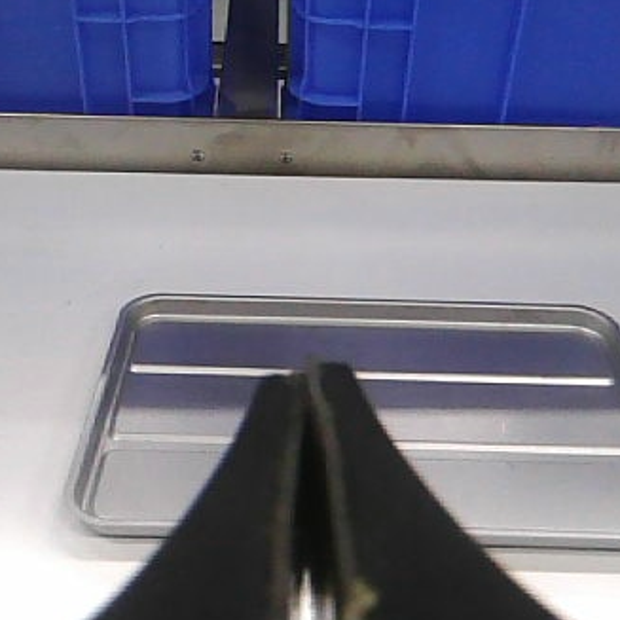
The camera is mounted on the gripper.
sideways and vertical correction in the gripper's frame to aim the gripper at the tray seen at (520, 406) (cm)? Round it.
right 9 cm, down 16 cm
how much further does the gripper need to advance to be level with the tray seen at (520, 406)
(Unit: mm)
246 mm
